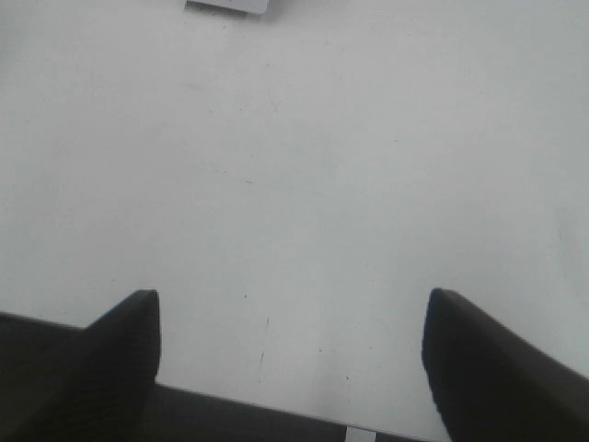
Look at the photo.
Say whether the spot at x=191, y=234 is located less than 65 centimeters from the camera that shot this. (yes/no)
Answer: yes
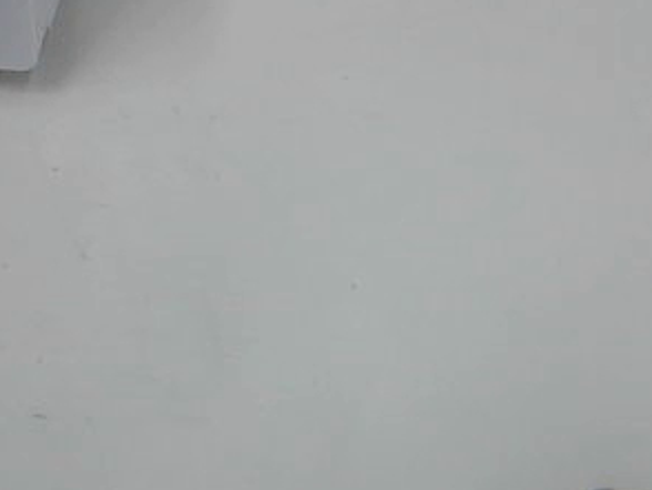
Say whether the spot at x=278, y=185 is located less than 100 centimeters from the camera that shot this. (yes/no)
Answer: yes
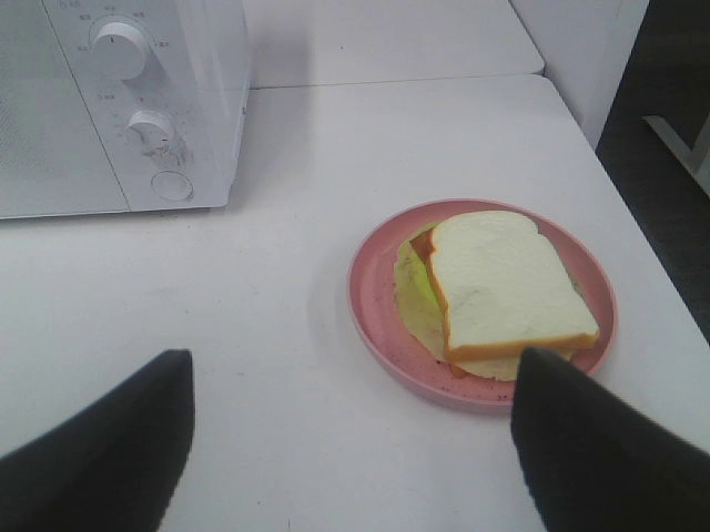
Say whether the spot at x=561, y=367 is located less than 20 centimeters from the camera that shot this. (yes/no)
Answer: yes
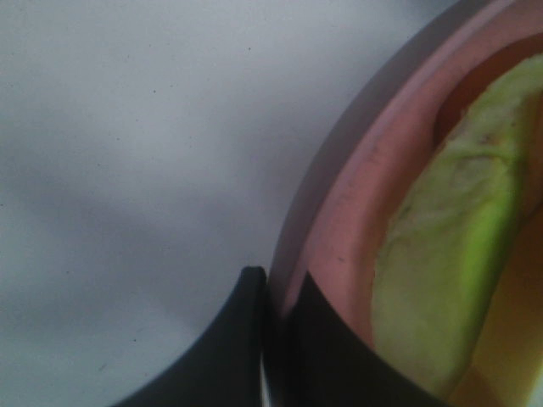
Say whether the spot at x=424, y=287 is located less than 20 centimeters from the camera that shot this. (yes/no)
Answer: yes
